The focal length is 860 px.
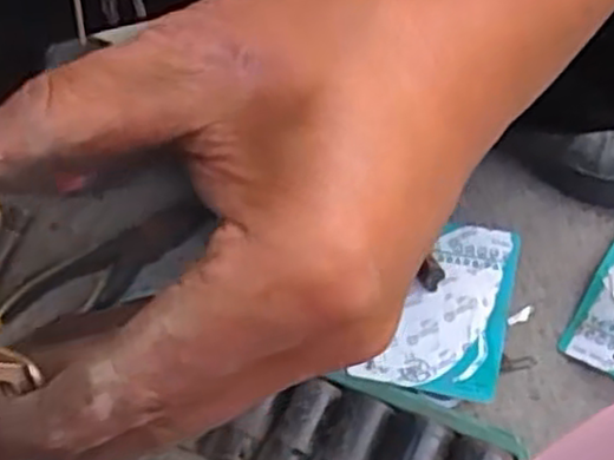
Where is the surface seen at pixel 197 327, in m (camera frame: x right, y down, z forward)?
(-0.021, 0.019, 0.170)

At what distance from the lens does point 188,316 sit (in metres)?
0.170

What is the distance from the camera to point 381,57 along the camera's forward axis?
0.622ft

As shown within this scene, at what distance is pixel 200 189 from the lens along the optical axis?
19.1 centimetres

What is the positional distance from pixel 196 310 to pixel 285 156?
0.117 ft

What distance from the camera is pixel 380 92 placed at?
0.611 feet

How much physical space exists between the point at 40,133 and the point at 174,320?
1.98 inches

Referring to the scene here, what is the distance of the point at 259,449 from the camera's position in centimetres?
58.1

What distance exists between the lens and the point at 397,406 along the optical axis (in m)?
0.576

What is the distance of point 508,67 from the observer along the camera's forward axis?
0.682 feet

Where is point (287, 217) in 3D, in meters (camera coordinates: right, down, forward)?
(-0.003, -0.002, 0.170)

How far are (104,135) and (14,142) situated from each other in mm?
18

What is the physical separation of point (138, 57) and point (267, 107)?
0.100 ft

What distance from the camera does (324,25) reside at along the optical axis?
0.191 meters

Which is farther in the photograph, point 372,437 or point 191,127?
point 372,437

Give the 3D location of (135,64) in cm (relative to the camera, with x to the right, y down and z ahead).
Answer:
(-3.5, -3.4, 19.0)

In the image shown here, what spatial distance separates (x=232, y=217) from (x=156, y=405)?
0.041m

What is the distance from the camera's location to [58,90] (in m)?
0.191

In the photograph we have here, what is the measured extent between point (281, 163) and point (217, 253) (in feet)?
0.073
